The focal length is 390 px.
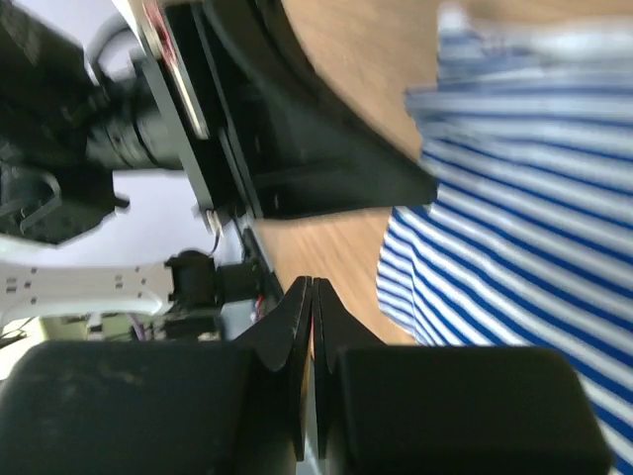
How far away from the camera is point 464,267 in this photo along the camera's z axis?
0.619 feet

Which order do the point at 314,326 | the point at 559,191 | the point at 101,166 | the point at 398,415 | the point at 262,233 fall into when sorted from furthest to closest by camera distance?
the point at 262,233 → the point at 101,166 → the point at 559,191 → the point at 314,326 → the point at 398,415

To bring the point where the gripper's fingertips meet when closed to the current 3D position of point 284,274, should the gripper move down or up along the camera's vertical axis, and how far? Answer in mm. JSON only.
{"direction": "down", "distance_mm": 33}

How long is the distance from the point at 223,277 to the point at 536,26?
48.4 cm

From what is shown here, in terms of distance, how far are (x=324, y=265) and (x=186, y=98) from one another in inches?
10.40

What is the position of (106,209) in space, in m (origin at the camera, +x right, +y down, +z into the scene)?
(-0.134, -0.018, 0.243)

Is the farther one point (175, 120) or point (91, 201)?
point (91, 201)

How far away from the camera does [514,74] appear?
0.519 feet

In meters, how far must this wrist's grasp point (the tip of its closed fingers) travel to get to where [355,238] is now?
0.186

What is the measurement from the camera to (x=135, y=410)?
31 millimetres

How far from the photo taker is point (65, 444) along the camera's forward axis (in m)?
0.029

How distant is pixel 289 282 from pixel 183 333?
52.2 cm

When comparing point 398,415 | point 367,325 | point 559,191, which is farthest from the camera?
point 367,325

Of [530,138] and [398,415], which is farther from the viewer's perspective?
[530,138]

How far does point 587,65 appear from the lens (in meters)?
0.135

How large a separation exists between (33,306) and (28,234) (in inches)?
8.43

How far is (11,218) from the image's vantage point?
23.4 centimetres

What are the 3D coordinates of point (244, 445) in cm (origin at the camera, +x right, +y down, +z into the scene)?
(-0.7, 2.1, 3.8)

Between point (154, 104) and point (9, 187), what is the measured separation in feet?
0.396

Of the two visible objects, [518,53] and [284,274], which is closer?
[518,53]

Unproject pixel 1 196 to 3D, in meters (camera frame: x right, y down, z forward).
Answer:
(-0.186, -0.024, 0.225)

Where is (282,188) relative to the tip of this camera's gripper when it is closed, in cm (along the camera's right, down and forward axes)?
(-1.4, -4.1, 3.5)

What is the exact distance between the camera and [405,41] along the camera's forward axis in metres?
0.243

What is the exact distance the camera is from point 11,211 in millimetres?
229

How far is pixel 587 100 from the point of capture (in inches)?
5.27

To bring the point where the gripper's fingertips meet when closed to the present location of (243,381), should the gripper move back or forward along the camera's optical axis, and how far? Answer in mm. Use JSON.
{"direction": "back", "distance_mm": 114}

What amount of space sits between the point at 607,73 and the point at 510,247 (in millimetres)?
72
